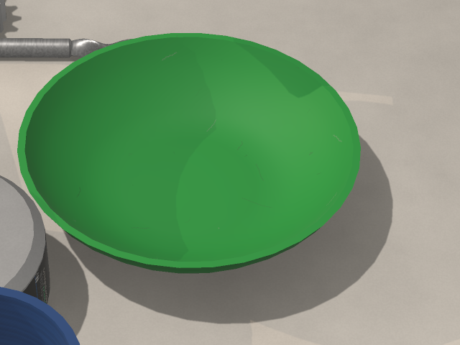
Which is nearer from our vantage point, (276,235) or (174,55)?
(276,235)

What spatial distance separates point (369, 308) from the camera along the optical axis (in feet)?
1.627

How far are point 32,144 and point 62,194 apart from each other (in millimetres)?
24

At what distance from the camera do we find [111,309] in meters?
0.491

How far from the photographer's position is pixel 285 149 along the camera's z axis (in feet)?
1.795

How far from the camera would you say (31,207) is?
1.581 feet

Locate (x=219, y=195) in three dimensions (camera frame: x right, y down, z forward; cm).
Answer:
(-0.4, 1.0, 53.1)

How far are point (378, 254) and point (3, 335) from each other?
0.173m

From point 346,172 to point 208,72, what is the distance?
91 millimetres

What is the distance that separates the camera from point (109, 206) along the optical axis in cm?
52.5

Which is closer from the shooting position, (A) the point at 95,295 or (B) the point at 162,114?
(A) the point at 95,295

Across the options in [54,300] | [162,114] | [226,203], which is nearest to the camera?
[54,300]

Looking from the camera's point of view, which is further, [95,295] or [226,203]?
[226,203]

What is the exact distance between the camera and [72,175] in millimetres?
529

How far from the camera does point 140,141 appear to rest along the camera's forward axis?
0.553m

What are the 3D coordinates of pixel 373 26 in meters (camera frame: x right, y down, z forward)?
(0.070, -0.071, 0.623)

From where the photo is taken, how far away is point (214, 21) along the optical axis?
622 mm

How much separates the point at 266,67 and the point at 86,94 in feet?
0.260

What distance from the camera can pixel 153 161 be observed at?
545mm

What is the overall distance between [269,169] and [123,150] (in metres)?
0.063

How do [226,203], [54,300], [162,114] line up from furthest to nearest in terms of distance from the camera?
[162,114]
[226,203]
[54,300]

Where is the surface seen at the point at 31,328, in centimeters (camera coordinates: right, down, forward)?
(-6.2, 4.9, 40.0)
